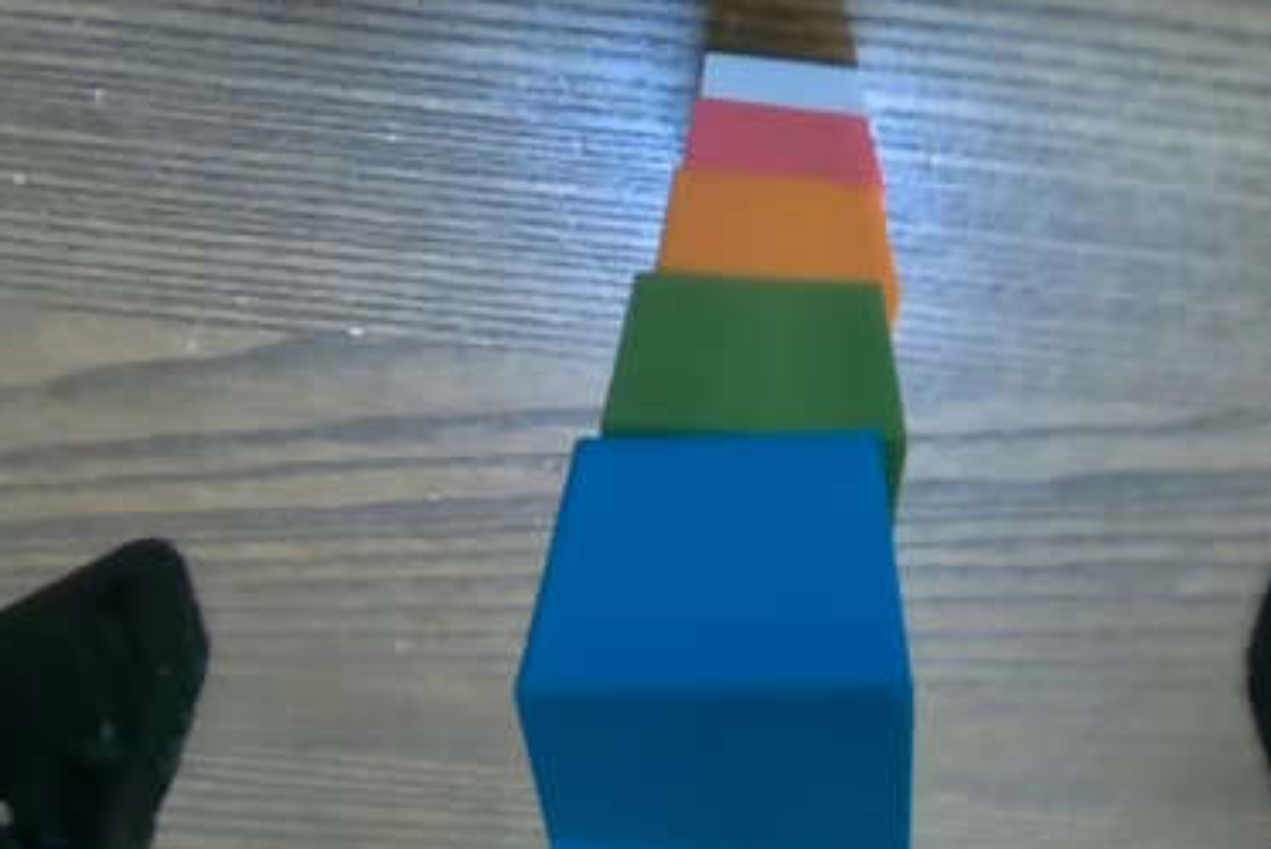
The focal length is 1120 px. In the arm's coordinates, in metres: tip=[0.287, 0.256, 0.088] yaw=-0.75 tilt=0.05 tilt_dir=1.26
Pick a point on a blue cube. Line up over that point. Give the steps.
Blue cube: at (724, 632)
Spot straight below the gripper: (720, 606)
Error right in the image ~ 0.001 m
Error up in the image ~ 0.012 m, ignoring height (the point only appears below the landing spot because of the viewpoint)
Image right, in the arm's axes = (cos(yaw), sin(yaw)) = (cos(-0.75), sin(-0.75)) = (0.732, -0.682)
Image up, in the arm's axes = (-sin(yaw), cos(yaw)) = (0.682, 0.732)
Move = error right * image right + error up * image up = 0.001 * (0.732, -0.682) + 0.012 * (0.682, 0.732) = (0.009, 0.008) m
New position = tip + move = (0.287, 0.256) + (0.009, 0.008) = (0.296, 0.264) m
Distance to move = sqrt(0.009**2 + 0.008**2) = 0.012 m
Lined up before moving (within 0.02 m)? 0.012 < 0.02, so yes
